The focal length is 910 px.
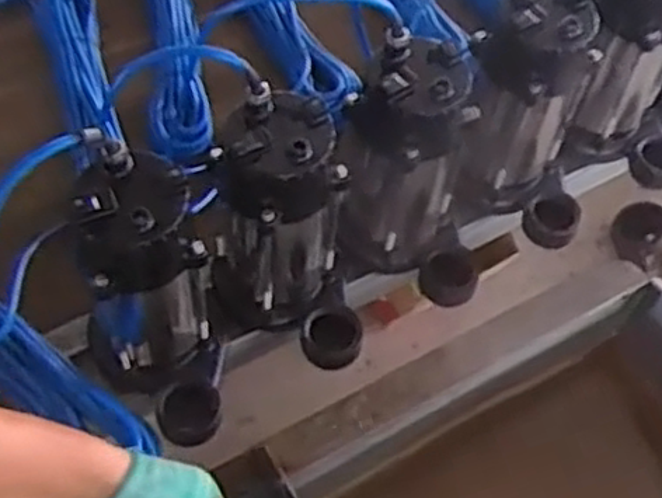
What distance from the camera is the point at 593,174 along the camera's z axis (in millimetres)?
1031

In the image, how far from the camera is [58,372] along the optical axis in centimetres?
77.4

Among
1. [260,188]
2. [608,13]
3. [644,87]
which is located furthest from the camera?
[644,87]

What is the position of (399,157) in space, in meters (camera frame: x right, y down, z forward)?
(0.055, -0.074, 0.741)

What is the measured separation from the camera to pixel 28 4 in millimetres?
1108

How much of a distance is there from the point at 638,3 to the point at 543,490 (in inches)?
20.04

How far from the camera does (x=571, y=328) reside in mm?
902

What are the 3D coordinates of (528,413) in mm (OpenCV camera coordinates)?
(224, 187, 1050)

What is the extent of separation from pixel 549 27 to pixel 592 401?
1.505 feet

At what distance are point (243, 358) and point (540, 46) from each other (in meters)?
0.397

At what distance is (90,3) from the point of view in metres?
1.078

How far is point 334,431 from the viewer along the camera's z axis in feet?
2.617

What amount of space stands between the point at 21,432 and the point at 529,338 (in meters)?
0.487

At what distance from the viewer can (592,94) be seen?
35.87 inches

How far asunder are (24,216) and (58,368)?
8.75 inches

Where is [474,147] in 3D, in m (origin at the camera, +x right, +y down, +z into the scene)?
(0.136, -0.096, 0.861)

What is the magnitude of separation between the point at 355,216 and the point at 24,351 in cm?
34.2

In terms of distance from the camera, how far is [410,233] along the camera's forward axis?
0.869 metres

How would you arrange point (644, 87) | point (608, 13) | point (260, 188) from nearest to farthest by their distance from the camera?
point (260, 188), point (608, 13), point (644, 87)

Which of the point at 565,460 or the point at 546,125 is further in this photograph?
the point at 565,460

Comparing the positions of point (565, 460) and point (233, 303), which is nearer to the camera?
point (233, 303)

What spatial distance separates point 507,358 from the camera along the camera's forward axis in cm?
87.1

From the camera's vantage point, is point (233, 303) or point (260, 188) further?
point (233, 303)
